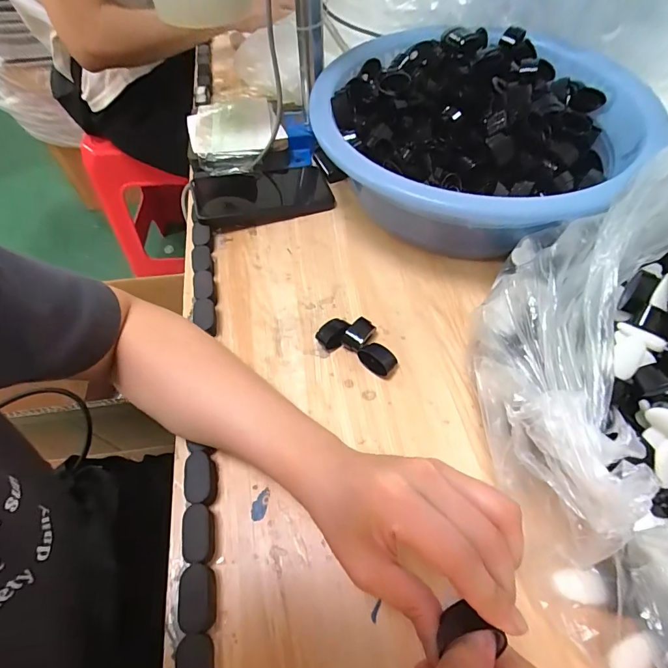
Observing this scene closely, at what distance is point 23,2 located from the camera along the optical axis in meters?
0.63

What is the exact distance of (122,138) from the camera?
33.02 inches

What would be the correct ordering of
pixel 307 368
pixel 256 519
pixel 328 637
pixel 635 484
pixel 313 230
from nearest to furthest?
1. pixel 635 484
2. pixel 328 637
3. pixel 256 519
4. pixel 307 368
5. pixel 313 230

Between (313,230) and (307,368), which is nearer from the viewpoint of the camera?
(307,368)

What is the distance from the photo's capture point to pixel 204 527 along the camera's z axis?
0.28 m

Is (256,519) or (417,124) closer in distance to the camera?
(256,519)

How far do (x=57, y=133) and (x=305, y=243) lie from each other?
1257 mm

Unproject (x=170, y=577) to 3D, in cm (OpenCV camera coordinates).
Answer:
(-11.2, 16.7, 27.4)

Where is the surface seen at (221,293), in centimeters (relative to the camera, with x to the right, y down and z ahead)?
(-11.6, -4.2, 41.2)

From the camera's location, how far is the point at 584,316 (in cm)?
24.9

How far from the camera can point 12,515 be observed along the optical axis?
211 millimetres

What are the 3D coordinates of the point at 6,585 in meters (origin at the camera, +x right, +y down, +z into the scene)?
(-0.181, 0.140, 0.221)

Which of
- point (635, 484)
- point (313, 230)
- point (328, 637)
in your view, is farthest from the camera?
point (313, 230)

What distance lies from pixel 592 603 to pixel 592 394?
14.0 centimetres

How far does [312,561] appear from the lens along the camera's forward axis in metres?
0.28

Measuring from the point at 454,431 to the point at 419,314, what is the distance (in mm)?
123

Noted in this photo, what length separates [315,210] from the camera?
1.606ft

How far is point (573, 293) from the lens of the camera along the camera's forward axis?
0.26m

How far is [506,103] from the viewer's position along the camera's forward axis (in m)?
0.45

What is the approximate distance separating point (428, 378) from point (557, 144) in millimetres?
284

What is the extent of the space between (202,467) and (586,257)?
1.025 ft

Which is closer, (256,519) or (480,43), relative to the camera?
(256,519)

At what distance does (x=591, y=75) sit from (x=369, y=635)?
60.9 centimetres
